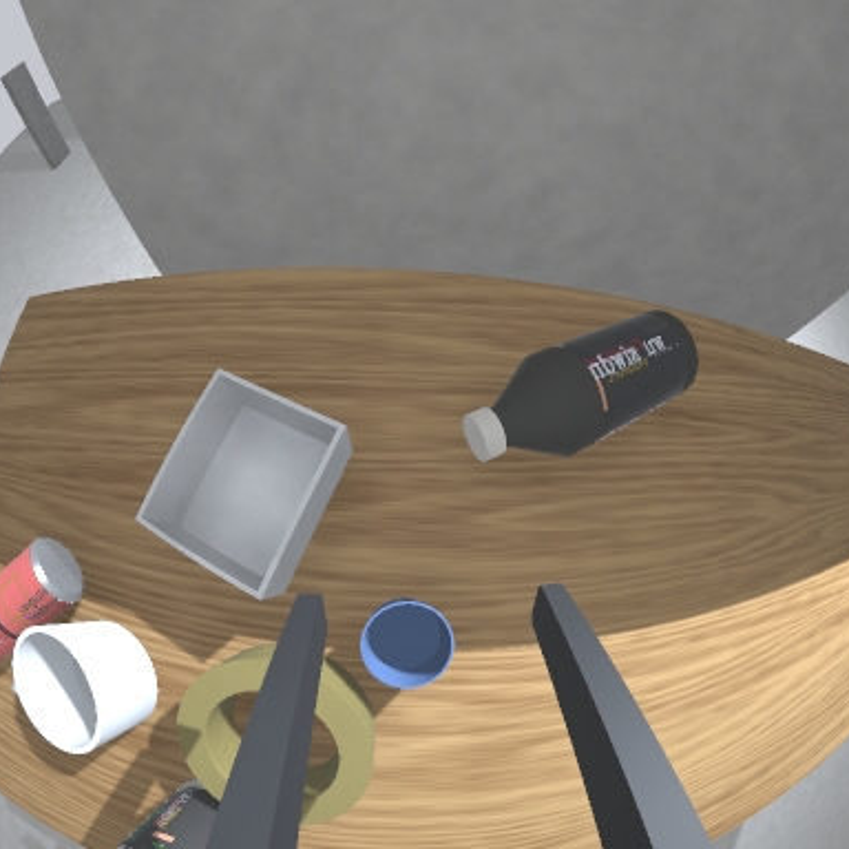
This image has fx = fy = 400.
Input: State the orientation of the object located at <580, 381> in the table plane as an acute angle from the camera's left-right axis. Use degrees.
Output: 25
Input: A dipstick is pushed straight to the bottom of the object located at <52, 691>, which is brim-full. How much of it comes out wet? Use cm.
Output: 6.2
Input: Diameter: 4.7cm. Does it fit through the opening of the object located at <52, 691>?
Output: yes
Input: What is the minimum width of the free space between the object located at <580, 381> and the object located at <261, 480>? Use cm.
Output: 6.9
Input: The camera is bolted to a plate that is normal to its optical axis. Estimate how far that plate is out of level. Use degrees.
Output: 21
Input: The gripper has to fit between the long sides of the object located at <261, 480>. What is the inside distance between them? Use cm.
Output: 8.2
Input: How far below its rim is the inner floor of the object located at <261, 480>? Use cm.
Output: 4.8
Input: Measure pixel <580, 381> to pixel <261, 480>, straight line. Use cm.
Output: 20.7
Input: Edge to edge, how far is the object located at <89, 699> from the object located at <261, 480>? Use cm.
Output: 8.8
